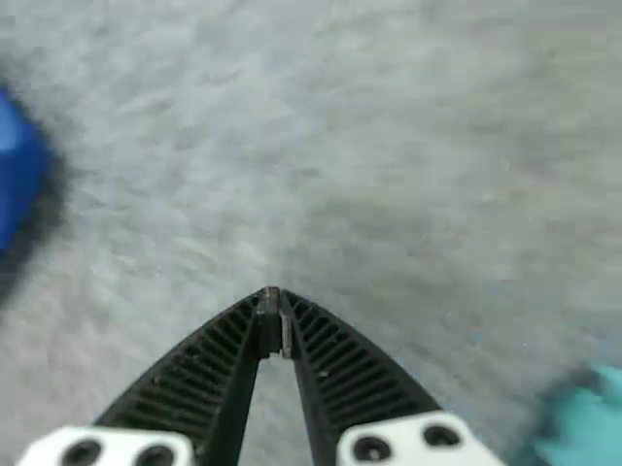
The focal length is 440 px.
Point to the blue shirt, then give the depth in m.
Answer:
(19, 185), 0.109 m

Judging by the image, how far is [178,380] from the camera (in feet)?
0.301

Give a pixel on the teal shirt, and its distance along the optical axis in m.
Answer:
(583, 427), 0.135 m

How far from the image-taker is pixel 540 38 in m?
0.122

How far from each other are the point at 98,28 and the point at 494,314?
5.53 inches

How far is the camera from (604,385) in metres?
0.141

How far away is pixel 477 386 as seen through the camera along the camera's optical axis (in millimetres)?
147

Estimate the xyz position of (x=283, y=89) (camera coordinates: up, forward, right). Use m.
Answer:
(0.038, 0.120, -0.005)

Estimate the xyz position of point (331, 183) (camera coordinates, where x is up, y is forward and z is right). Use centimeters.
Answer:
(1.3, 12.7, 0.9)

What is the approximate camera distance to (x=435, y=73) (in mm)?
122

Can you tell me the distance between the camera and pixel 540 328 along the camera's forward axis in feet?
0.470

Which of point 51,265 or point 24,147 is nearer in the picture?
point 24,147

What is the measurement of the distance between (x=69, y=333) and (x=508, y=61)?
149mm

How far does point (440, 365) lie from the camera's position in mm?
144

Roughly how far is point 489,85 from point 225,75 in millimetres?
73

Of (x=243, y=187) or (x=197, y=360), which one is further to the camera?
(x=243, y=187)

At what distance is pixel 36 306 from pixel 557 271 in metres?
0.159

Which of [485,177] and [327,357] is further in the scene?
[485,177]

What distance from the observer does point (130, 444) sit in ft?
0.235
